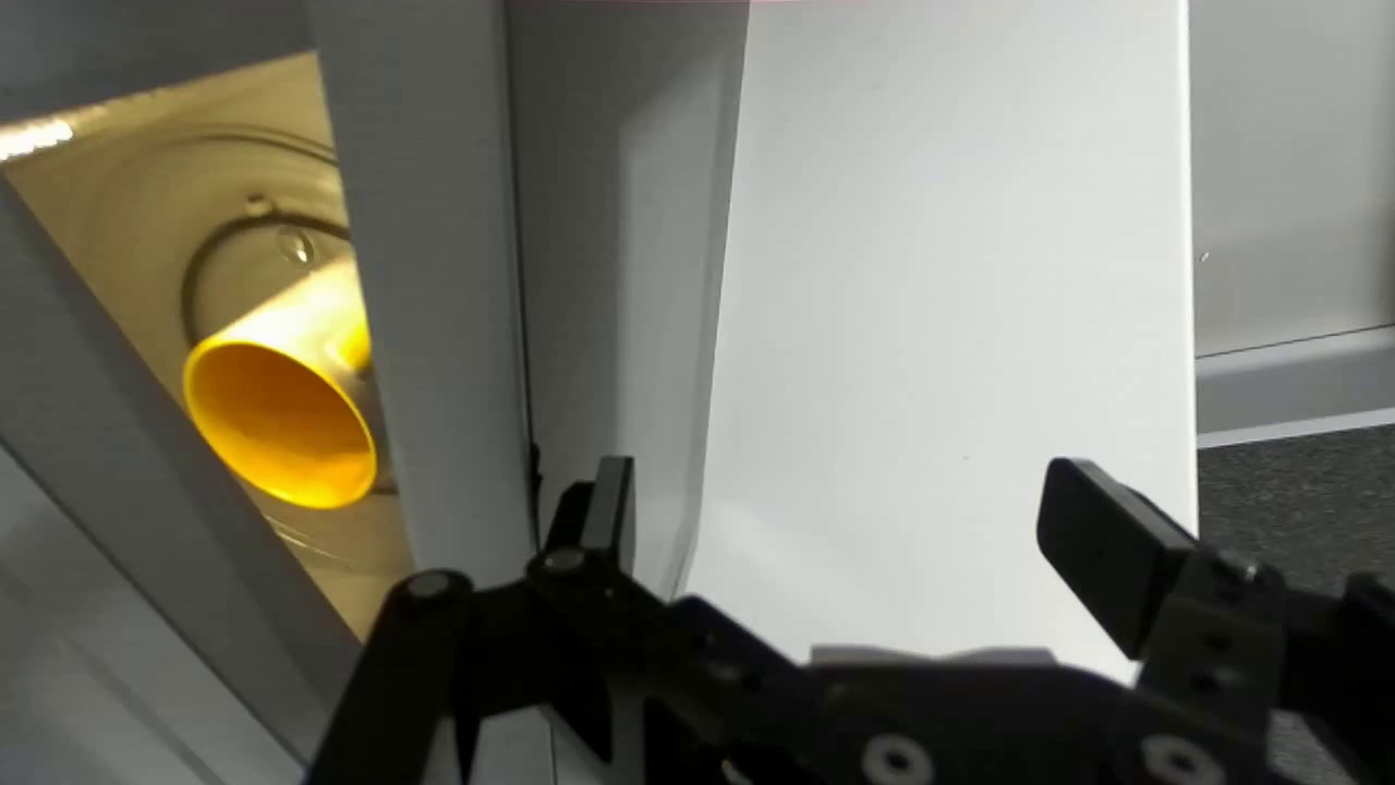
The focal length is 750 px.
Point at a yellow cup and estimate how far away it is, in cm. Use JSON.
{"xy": [282, 388], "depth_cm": 32.2}
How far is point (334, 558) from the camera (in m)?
0.49
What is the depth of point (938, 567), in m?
0.46
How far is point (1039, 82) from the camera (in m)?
0.31
